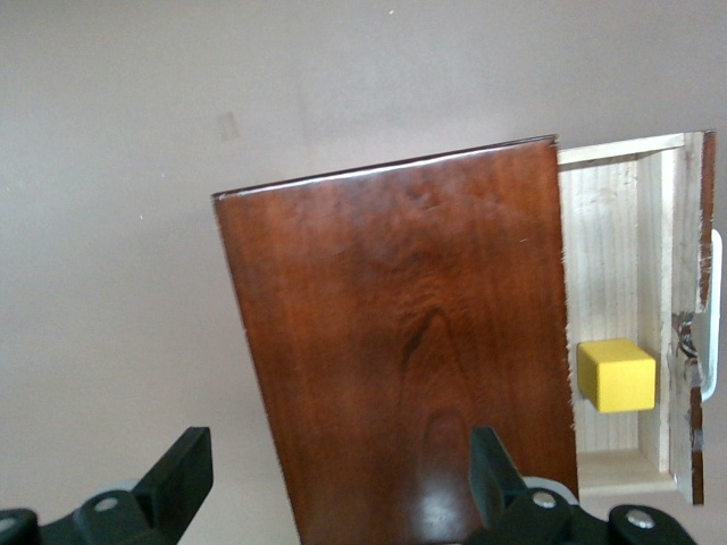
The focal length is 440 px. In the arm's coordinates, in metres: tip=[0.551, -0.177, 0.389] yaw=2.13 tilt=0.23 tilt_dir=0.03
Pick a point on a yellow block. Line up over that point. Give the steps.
Yellow block: at (617, 374)
Going straight down, the gripper lands at: (381, 290)
Error right in the picture ≈ 0.217 m
Error up in the picture ≈ -0.103 m
Picture right, in the arm's axes = (cos(yaw), sin(yaw)) = (cos(2.13), sin(2.13)) = (-0.531, 0.848)
Picture up, in the arm's axes = (-sin(yaw), cos(yaw)) = (-0.848, -0.531)
Move = error right × picture right + error up × picture up = 0.217 × (-0.531, 0.848) + (-0.103) × (-0.848, -0.531) = (-0.028, 0.239) m
Target = tip + move = (0.551, -0.177) + (-0.028, 0.239) = (0.523, 0.062) m
Distance to move = √((-0.028)² + 0.239²) = 0.241 m
Lined up to begin with (within 0.02 m)? 0.241 ≥ 0.02, so no
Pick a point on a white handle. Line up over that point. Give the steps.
White handle: at (705, 383)
Going straight down, the gripper lands at: (381, 290)
Error right in the picture ≈ 0.281 m
Error up in the picture ≈ -0.097 m
Picture right, in the arm's axes = (cos(yaw), sin(yaw)) = (cos(2.13), sin(2.13)) = (-0.531, 0.848)
Picture up, in the arm's axes = (-sin(yaw), cos(yaw)) = (-0.848, -0.531)
Move = error right × picture right + error up × picture up = 0.281 × (-0.531, 0.848) + (-0.097) × (-0.848, -0.531) = (-0.067, 0.290) m
Target = tip + move = (0.551, -0.177) + (-0.067, 0.290) = (0.484, 0.113) m
Distance to move = √((-0.067)² + 0.290²) = 0.298 m
Lined up to begin with (within 0.02 m)? 0.298 ≥ 0.02, so no
